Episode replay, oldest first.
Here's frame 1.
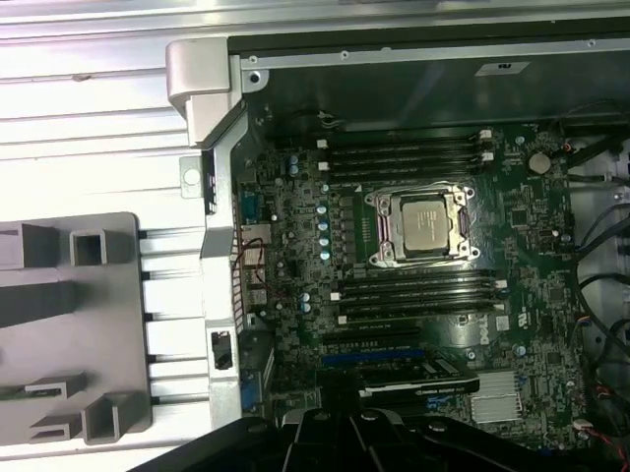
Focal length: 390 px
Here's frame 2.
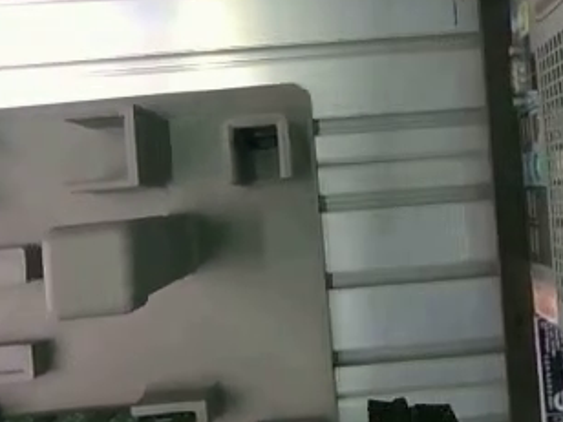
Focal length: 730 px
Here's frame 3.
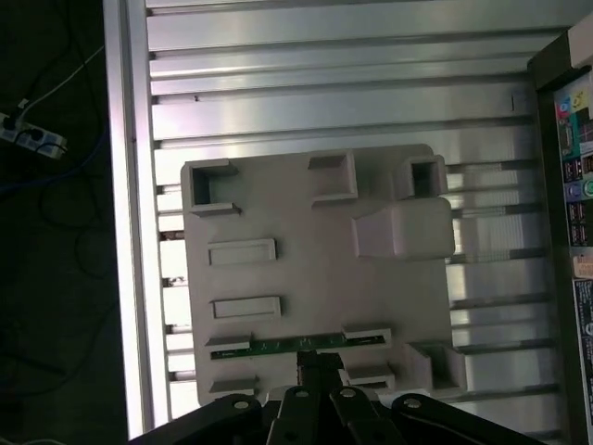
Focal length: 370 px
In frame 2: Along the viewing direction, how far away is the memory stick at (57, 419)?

~375 millimeters

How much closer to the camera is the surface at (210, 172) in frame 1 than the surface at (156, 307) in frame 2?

152 millimeters

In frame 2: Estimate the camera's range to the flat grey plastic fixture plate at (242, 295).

~372 millimeters

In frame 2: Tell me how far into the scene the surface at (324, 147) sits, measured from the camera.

~373 millimeters

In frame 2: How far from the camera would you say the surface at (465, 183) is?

~366 millimeters

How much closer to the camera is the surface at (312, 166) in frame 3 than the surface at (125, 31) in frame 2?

80 millimeters

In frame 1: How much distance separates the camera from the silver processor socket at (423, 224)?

~353 millimeters

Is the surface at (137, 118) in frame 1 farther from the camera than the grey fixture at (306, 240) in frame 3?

yes

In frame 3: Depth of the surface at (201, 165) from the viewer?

~273 millimeters

